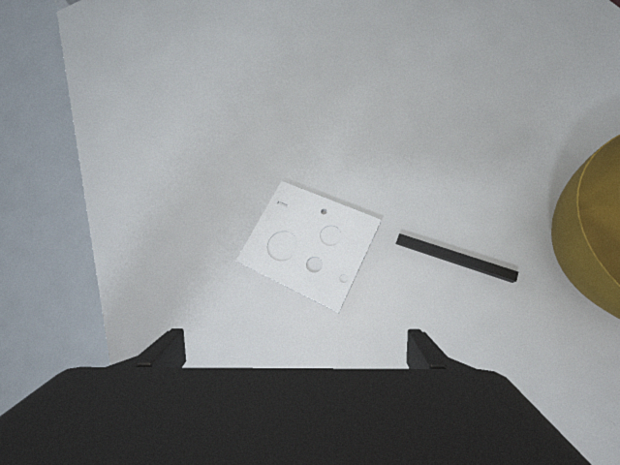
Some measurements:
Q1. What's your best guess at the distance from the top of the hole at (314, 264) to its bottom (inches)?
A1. approximately 0.2 inches

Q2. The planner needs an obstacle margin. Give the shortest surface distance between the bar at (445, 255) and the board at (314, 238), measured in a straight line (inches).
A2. approximately 1.1 inches

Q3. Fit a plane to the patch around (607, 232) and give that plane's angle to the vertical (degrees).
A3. approximately 90 deg

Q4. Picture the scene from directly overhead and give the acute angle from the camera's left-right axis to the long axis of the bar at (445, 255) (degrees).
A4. approximately 23 deg

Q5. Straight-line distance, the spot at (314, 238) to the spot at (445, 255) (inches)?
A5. approximately 6.5 inches

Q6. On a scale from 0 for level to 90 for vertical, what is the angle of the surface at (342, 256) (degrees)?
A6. approximately 0 deg

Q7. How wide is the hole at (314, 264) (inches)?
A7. approximately 0.9 inches

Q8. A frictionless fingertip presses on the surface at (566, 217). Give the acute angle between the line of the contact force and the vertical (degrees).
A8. approximately 84 deg

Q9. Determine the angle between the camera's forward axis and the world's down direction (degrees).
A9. approximately 21 deg

